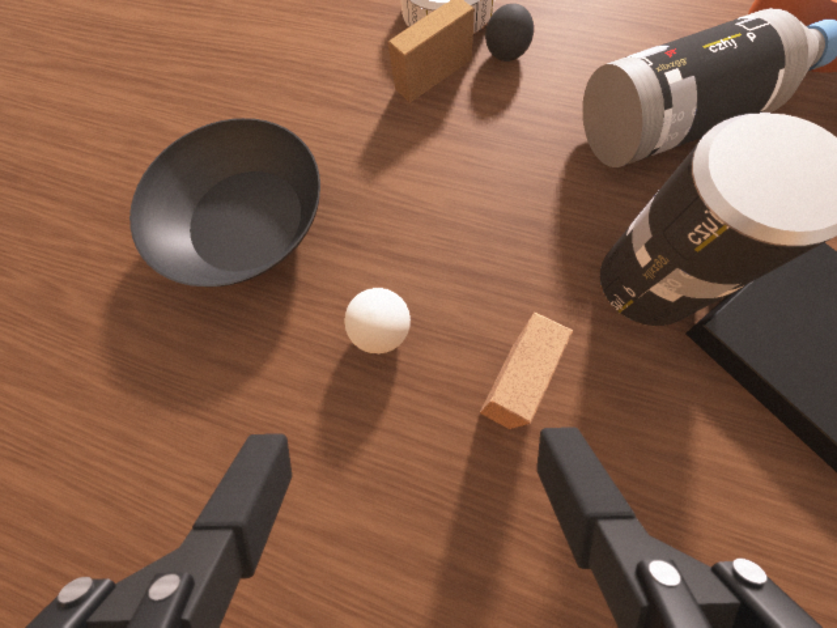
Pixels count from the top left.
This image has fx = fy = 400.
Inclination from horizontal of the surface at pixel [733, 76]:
36 deg
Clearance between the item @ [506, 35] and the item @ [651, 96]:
2.8 inches
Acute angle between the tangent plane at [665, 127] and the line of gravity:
25 deg
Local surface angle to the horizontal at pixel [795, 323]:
0 deg
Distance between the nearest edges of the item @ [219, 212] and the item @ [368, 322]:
2.1 inches
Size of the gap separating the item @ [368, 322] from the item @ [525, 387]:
2.5 inches
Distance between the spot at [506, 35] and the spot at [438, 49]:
2.2 inches
